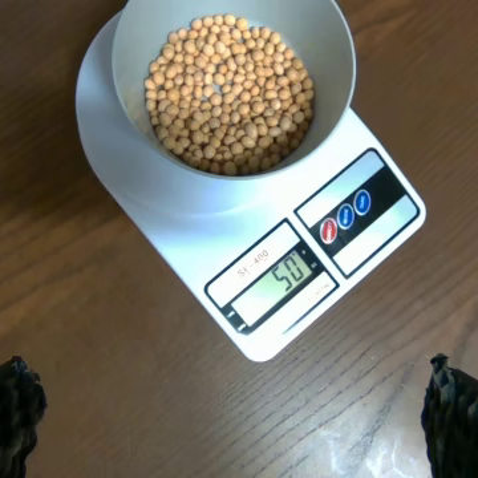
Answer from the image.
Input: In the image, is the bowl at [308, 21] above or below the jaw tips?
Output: Above.
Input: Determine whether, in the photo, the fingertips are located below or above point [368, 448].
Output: Above.
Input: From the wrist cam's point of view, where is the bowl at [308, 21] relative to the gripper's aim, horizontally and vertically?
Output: 1.5 inches right, then 3.0 inches up.
